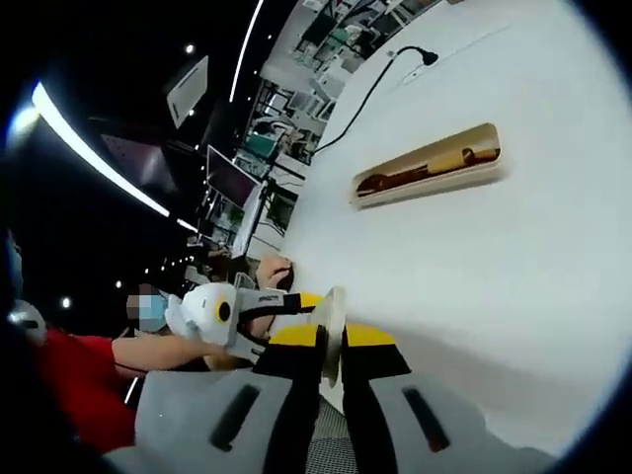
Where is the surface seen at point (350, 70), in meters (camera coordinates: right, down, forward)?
(0.449, -3.201, 3.318)

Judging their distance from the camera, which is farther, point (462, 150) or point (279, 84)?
point (279, 84)

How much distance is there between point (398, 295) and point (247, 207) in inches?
32.42

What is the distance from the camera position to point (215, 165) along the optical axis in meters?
0.672

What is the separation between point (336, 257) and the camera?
33.5 cm

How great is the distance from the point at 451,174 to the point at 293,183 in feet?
6.726

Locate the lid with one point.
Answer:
(333, 302)

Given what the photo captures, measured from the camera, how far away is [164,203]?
3449 mm

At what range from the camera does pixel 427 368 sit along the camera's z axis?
0.431 ft

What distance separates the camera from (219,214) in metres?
4.187

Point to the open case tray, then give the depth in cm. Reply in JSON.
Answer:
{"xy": [430, 163], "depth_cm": 20.2}

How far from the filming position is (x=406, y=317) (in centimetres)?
17.7

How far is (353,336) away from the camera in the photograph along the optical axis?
0.090 meters

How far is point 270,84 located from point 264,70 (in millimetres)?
515

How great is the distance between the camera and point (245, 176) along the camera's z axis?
655mm

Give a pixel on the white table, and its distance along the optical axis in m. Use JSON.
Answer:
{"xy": [494, 276], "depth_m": 0.118}

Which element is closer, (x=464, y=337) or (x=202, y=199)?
(x=464, y=337)

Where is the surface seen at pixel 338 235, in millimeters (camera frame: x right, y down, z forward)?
(18, 12, 357)

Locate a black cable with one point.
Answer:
[377, 82]

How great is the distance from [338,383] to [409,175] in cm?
26.7

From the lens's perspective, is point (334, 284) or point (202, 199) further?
point (202, 199)
